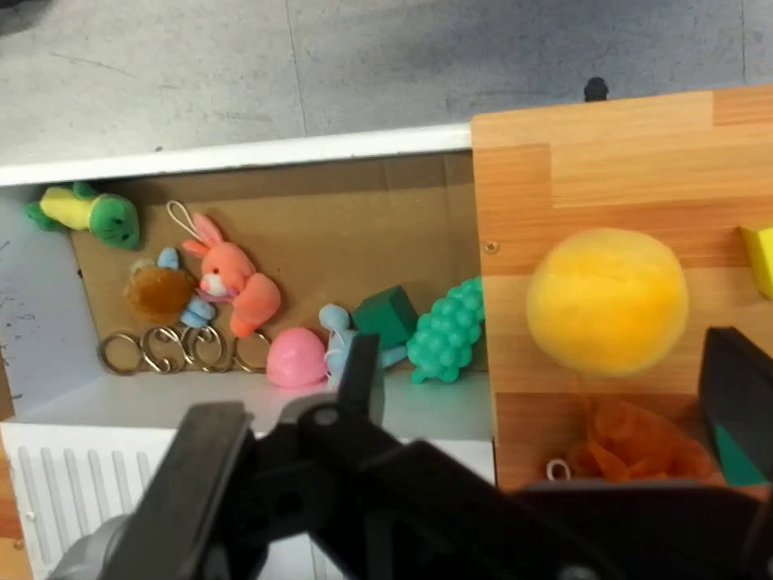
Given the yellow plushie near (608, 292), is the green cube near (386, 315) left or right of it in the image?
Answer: Left.
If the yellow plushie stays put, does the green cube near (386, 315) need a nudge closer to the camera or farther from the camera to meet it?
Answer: Closer.
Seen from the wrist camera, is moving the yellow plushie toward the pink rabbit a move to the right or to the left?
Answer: Left.
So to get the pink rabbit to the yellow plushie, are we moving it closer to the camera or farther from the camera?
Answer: Closer.
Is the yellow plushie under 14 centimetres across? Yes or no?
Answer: Yes.
